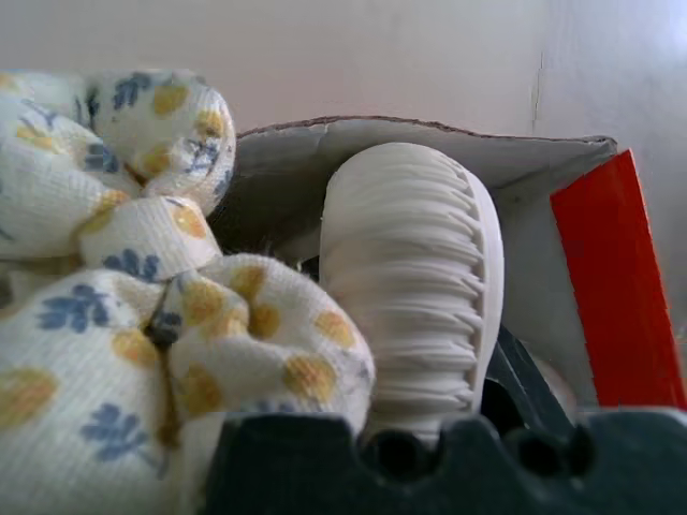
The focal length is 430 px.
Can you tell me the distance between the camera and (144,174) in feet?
0.23

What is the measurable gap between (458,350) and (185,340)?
4.1 cm

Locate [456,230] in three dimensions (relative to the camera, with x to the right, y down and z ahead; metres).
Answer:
(0.021, -0.005, 0.073)

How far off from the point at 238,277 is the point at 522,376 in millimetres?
51

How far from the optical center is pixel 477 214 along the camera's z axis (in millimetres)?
76

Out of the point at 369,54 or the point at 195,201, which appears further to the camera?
the point at 369,54

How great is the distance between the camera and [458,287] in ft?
0.23

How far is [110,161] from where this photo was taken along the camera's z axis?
0.07 metres

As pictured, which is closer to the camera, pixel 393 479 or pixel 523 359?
pixel 393 479

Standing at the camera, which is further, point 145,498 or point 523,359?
point 523,359

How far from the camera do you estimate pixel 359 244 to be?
0.07 m

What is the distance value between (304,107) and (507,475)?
0.11m

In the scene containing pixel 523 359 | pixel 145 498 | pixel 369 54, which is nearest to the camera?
pixel 145 498

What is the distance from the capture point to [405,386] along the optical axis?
0.07 m

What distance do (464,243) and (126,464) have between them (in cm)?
5.8

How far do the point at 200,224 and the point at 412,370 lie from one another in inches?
1.56

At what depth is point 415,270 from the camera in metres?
0.07

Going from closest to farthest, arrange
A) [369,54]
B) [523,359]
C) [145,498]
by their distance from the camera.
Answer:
[145,498], [523,359], [369,54]

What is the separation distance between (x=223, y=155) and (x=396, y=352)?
0.04m

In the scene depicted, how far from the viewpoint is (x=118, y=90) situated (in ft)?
0.23

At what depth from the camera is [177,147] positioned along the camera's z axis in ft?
0.22

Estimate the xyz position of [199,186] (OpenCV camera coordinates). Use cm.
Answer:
(-2.3, -1.2, 6.9)

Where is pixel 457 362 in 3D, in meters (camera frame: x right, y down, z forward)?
(0.019, 0.016, 0.065)
